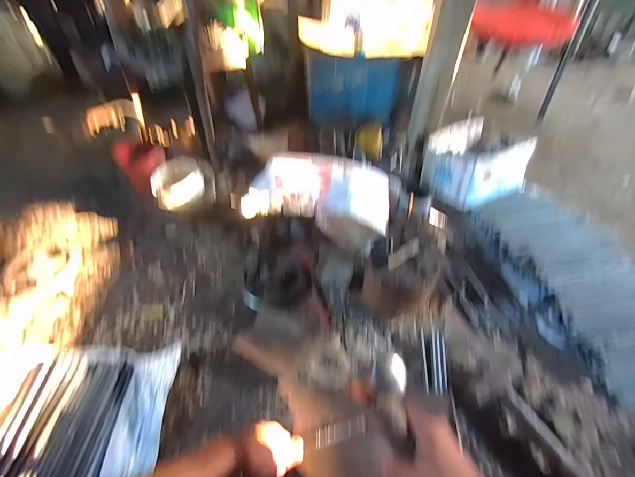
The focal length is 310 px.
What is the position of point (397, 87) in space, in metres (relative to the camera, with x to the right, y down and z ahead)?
(0.353, -0.664, 1.375)

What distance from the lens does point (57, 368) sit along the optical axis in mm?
768

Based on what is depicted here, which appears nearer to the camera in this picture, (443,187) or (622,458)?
(622,458)

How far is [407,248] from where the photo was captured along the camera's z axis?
2.647 feet

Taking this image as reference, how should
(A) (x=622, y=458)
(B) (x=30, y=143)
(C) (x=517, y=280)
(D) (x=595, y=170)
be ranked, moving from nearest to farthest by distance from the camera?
(A) (x=622, y=458)
(C) (x=517, y=280)
(D) (x=595, y=170)
(B) (x=30, y=143)

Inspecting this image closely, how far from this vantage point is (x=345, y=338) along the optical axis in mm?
862

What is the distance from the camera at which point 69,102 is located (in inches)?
67.00

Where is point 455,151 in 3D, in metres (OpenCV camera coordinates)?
(0.573, -0.360, 1.293)

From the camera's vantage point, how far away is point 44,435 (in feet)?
2.220

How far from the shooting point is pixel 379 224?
3.107ft

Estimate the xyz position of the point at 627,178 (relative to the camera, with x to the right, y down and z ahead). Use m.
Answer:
(1.321, -0.256, 1.326)

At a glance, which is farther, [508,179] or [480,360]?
[508,179]

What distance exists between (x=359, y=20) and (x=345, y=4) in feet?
0.263

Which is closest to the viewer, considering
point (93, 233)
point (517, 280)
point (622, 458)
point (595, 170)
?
point (622, 458)

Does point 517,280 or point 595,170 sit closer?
point 517,280

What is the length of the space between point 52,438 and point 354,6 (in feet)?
5.287

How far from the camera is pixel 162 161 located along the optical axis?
3.777ft

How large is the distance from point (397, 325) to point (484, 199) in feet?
2.025

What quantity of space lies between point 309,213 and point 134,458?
72.1cm

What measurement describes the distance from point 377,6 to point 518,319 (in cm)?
122.2

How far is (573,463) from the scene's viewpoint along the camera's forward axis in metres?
0.652

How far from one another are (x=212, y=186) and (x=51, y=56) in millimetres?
1423

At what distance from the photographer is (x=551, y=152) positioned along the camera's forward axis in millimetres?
1565
